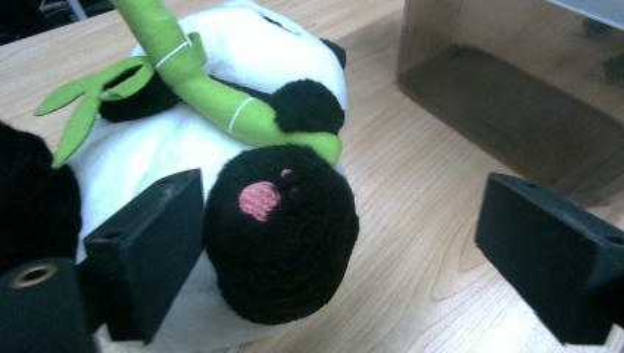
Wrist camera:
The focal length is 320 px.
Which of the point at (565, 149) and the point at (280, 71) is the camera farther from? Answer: the point at (565, 149)
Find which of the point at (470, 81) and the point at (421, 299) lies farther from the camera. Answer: the point at (470, 81)
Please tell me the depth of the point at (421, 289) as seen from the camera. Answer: 19.4 cm
